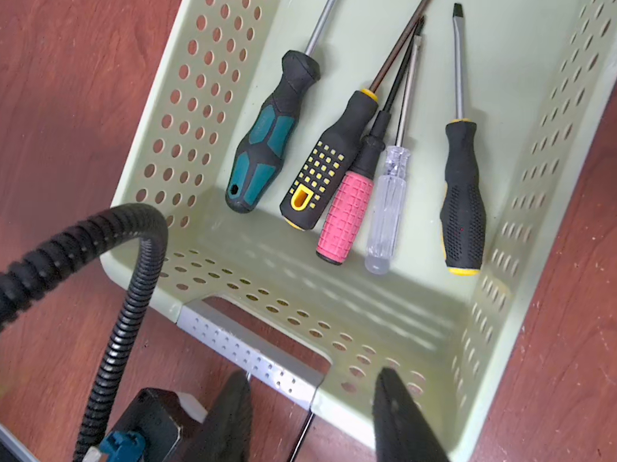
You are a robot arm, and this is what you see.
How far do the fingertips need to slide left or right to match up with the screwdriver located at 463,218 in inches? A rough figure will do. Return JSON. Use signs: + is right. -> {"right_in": 3}
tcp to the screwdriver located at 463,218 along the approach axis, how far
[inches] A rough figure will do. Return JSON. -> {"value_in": 5}
